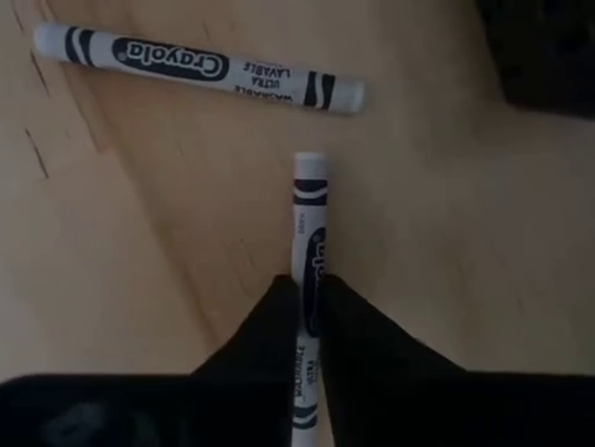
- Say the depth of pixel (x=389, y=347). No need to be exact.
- 0.07 m.
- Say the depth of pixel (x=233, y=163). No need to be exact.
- 0.10 m.
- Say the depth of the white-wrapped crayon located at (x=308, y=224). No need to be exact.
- 0.09 m.
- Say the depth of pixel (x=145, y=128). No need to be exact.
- 0.09 m.
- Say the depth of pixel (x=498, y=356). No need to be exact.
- 0.10 m.
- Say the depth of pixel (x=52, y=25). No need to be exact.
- 0.09 m.
